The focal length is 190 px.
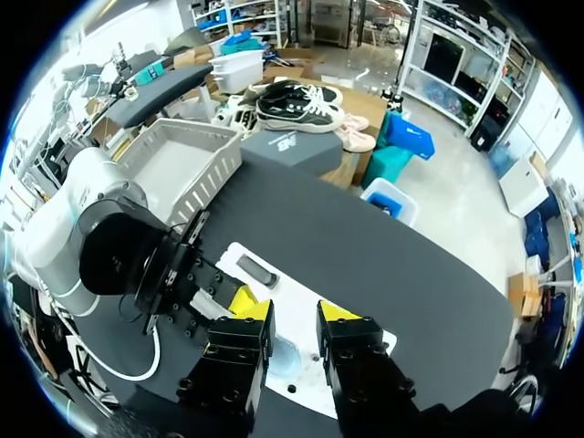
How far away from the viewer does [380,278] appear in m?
0.27

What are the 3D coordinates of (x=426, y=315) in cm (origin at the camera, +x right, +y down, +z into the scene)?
(21.5, 14.2, 24.1)

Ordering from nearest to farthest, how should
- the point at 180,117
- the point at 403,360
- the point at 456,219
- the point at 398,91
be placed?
the point at 403,360 < the point at 456,219 < the point at 180,117 < the point at 398,91

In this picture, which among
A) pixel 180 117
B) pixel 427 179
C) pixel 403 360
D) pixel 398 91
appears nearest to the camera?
pixel 403 360

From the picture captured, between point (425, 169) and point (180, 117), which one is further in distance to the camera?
point (180, 117)

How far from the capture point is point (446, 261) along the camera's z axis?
0.908ft

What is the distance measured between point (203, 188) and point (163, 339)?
279 mm

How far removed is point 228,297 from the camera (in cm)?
12.4

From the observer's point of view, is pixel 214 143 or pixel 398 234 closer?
pixel 398 234

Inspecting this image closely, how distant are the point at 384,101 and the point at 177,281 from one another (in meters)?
1.30

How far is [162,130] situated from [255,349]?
0.61 m

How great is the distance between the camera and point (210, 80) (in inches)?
52.58

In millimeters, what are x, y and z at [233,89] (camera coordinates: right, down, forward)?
(-513, -1137, 1208)

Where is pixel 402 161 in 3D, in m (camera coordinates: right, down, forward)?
(0.660, -0.416, 1.009)

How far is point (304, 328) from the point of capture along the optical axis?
0.786 ft

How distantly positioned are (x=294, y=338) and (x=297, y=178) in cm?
27.5

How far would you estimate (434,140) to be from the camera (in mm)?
1550

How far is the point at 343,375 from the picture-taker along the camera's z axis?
0.06 m

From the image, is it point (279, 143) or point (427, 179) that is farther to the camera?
point (427, 179)

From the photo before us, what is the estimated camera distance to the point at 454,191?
126.7 cm

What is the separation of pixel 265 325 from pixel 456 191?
6.298 feet

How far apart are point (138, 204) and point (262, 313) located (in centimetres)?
17.6

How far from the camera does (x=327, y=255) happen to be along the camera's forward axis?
291mm
